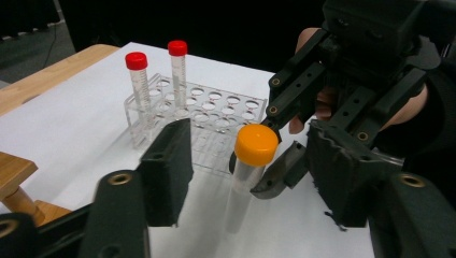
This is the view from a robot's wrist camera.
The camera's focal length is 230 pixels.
<question>nearer the camera? the orange cap at (257, 141) or the red cap at (134, 57)</question>
<answer>The orange cap.</answer>
<question>Tell me the width of the orange cap at (257, 141) in the real world.</question>
<answer>~0.019 meters.</answer>
<question>Measure the width of the red cap at (134, 57) from the image.</question>
<answer>~0.019 meters.</answer>
